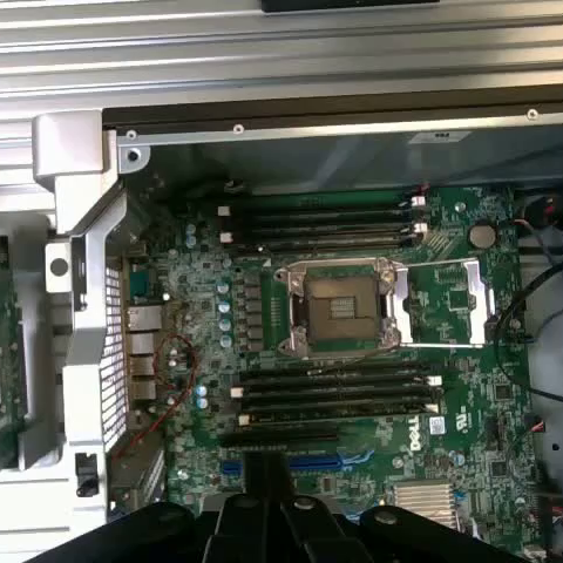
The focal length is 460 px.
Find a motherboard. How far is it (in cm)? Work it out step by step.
Location: (321, 334)
Edge pixels: (134, 383), (498, 369)
Apparent span = √((498 - 134)² + (383 - 369)²) = 364 px
Real span ≈ 28.2 cm
Depth = focal length × real span / apparent span = 460 × 28.2 / 364 = 35.6 cm
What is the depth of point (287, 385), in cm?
35.4
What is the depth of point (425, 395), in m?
0.349
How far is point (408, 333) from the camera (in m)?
0.348
